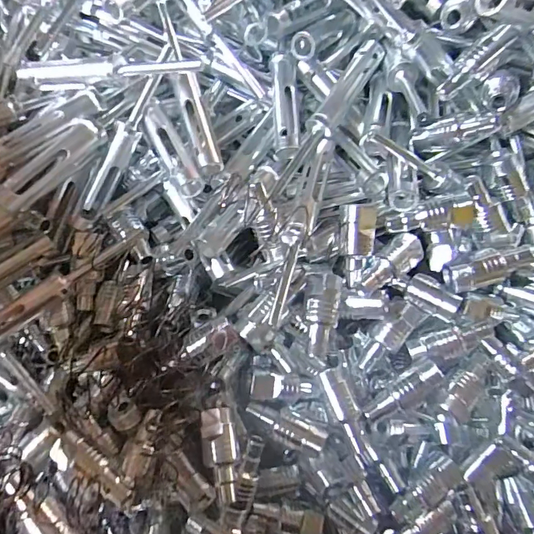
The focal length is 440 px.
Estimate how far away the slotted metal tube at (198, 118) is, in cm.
28.9
